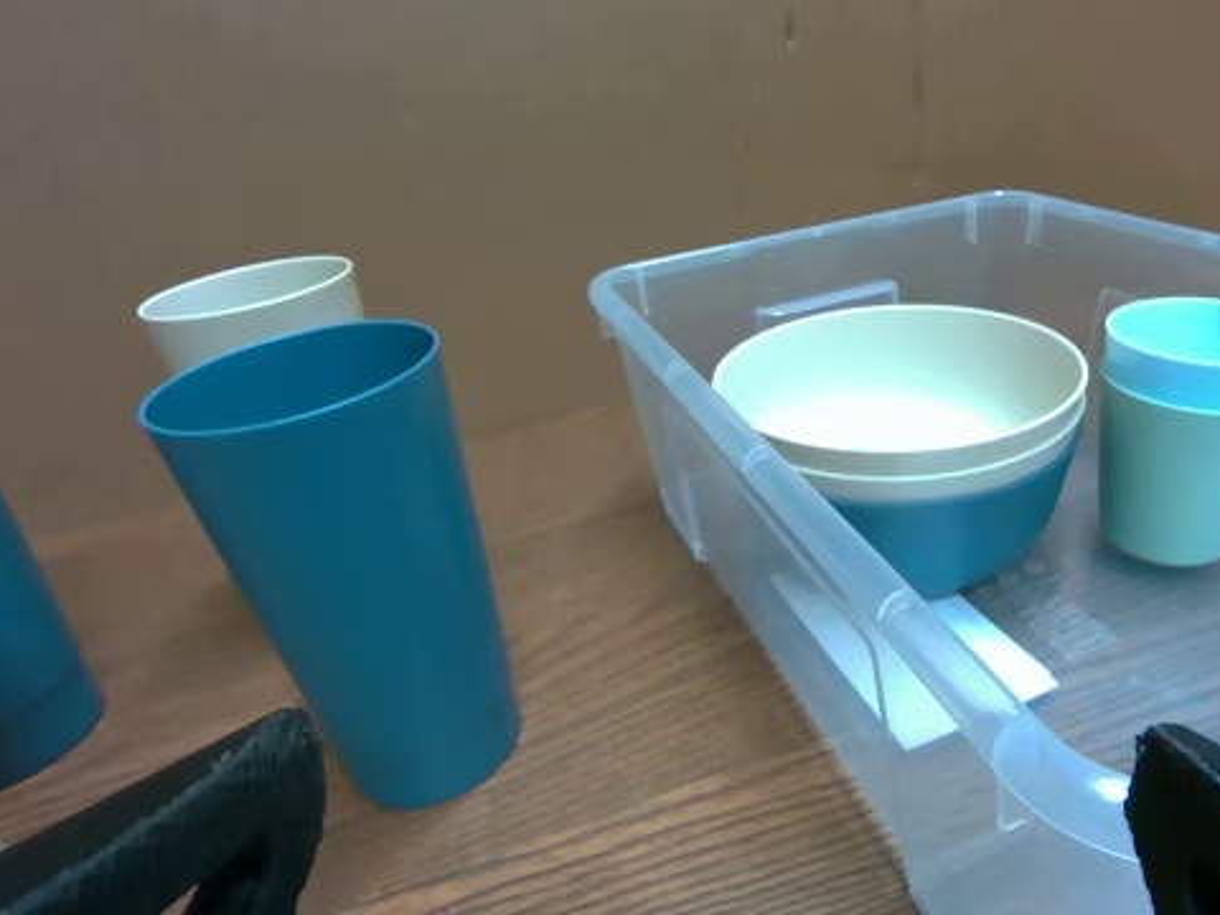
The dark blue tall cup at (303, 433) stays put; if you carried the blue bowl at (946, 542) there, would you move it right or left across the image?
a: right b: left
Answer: b
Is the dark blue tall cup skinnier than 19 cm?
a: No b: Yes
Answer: b
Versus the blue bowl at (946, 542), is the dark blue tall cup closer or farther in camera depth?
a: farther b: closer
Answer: b
